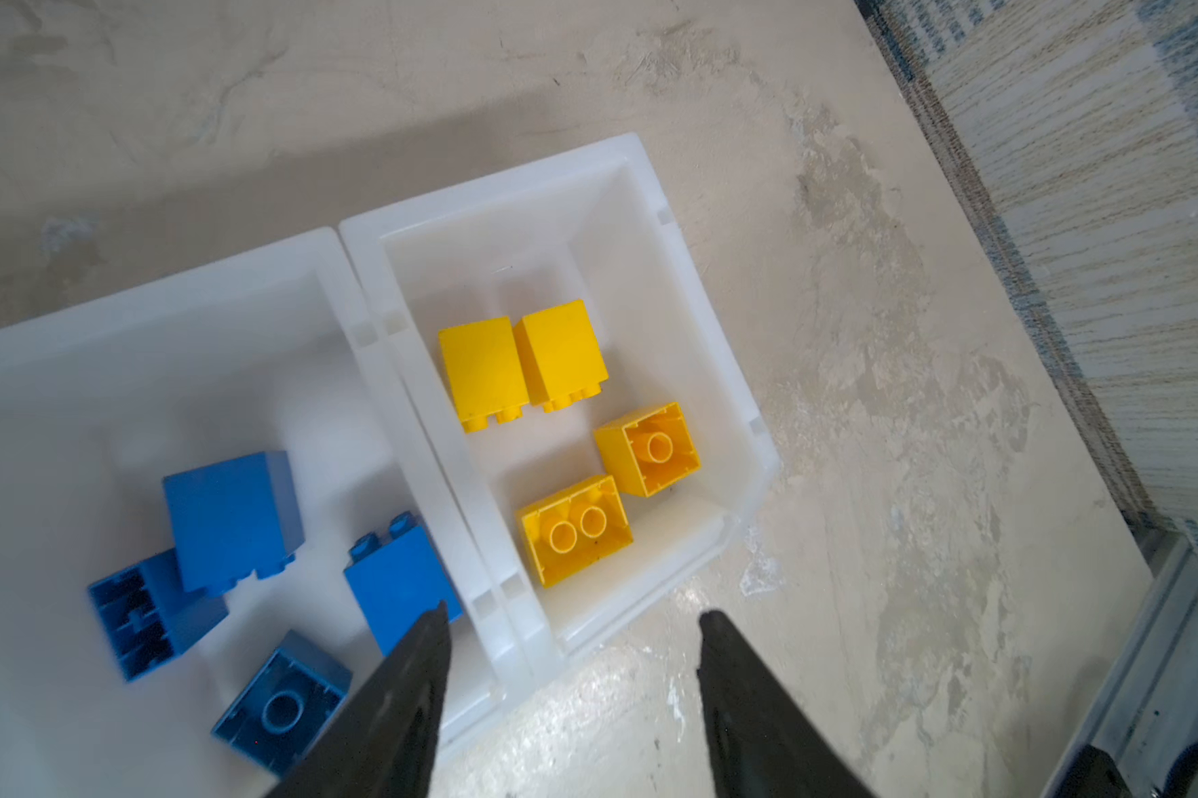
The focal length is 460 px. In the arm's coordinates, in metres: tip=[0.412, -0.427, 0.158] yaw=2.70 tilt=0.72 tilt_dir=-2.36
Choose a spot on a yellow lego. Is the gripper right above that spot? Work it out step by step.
Yellow lego: pixel (574, 525)
Going straight down, the gripper lands at: (518, 581)
Gap right in the image ≈ 0.037 m
Gap up in the image ≈ 0.011 m
Image right, in the arm's axes = (cos(yaw), sin(yaw)) = (cos(2.70), sin(2.70)) = (-0.904, 0.427)
Image up, in the arm's axes = (-sin(yaw), cos(yaw)) = (-0.427, -0.904)
Move = gap right * image right + gap up * image up = 0.037 * (-0.904, 0.427) + 0.011 * (-0.427, -0.904) = (-0.038, 0.006) m
Goal = tip + move = (0.412, -0.427) + (-0.038, 0.006) = (0.374, -0.421) m
Length of the move = sqrt((-0.038)^2 + 0.006^2) = 0.038 m
Lined up (within 0.02 m)? 0.038 >= 0.02, so no
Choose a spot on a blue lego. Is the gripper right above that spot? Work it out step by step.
Blue lego: pixel (159, 618)
Going straight down, the gripper lands at: (518, 581)
Gap right in the image ≈ -0.112 m
Gap up in the image ≈ -0.011 m
Image right, in the arm's axes = (cos(yaw), sin(yaw)) = (cos(2.70), sin(2.70)) = (-0.904, 0.427)
Image up, in the arm's axes = (-sin(yaw), cos(yaw)) = (-0.427, -0.904)
Move = gap right * image right + gap up * image up = -0.112 * (-0.904, 0.427) + (-0.011) * (-0.427, -0.904) = (0.106, -0.038) m
Goal = tip + move = (0.412, -0.427) + (0.106, -0.038) = (0.518, -0.465) m
Length of the move = sqrt(0.106^2 + (-0.038)^2) = 0.113 m
Lined up (within 0.02 m)? 0.113 >= 0.02, so no
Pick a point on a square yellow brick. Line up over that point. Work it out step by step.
Square yellow brick: pixel (484, 369)
Going straight down, the gripper lands at: (518, 581)
Gap right in the image ≈ -0.009 m
Gap up in the image ≈ 0.074 m
Image right, in the arm's axes = (cos(yaw), sin(yaw)) = (cos(2.70), sin(2.70)) = (-0.904, 0.427)
Image up, in the arm's axes = (-sin(yaw), cos(yaw)) = (-0.427, -0.904)
Move = gap right * image right + gap up * image up = -0.009 * (-0.904, 0.427) + 0.074 * (-0.427, -0.904) = (-0.023, -0.071) m
Goal = tip + move = (0.412, -0.427) + (-0.023, -0.071) = (0.389, -0.498) m
Length of the move = sqrt((-0.023)^2 + (-0.071)^2) = 0.075 m
Lined up to begin with (within 0.02 m)? 0.075 >= 0.02, so no
